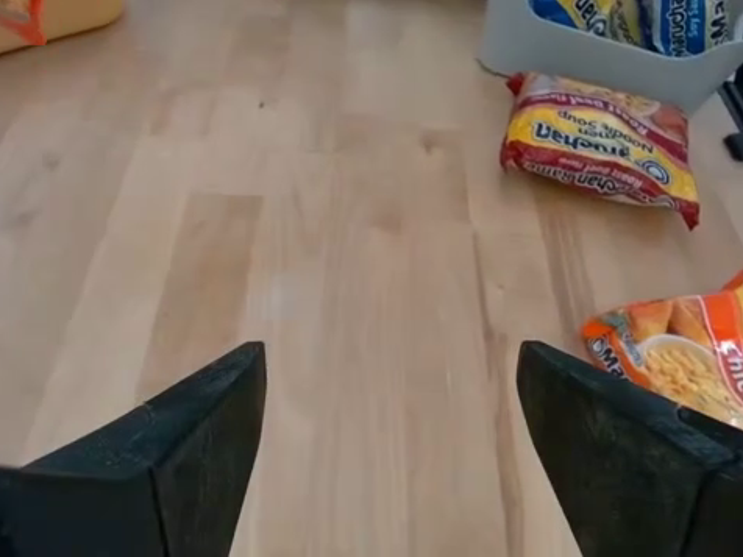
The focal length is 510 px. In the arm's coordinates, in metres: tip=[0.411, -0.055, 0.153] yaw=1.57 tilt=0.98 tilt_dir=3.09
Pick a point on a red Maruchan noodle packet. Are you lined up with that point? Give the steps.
Red Maruchan noodle packet: at (593, 136)
Going straight down, the gripper lands at: (348, 517)
Gap right in the image: about 0.160 m
Gap up in the image: about 0.226 m
Image right, in the arm's axes = (cos(yaw), sin(yaw)) = (cos(1.57), sin(1.57)) = (0.001, 1.000)
Image up, in the arm's axes = (-sin(yaw), cos(yaw)) = (-1.000, 0.001)
Move = gap right * image right + gap up * image up = 0.160 * (0.001, 1.000) + 0.226 * (-1.000, 0.001) = (-0.226, 0.160) m
Goal = tip + move = (0.411, -0.055) + (-0.226, 0.160) = (0.185, 0.105) m
Distance to move = sqrt((-0.226)^2 + 0.160^2) = 0.277 m
Lined up (within 0.02 m)? 0.277 >= 0.02, so no
